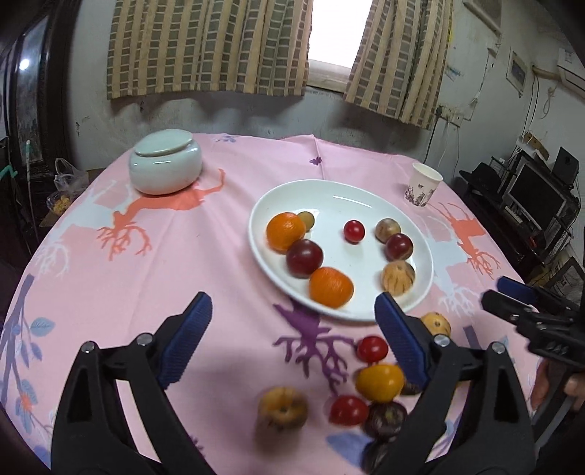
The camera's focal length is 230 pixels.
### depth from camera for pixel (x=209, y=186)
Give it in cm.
Roughly 36.2 cm

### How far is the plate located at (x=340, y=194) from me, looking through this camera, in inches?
Roughly 14.7 in

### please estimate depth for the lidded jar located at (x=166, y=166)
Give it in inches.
Roughly 11.7 in

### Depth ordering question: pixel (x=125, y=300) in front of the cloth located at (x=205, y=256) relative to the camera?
Yes

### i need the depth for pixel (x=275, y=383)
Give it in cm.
Roughly 16.3 cm

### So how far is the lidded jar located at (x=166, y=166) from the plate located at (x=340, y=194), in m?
Roughly 0.288 m

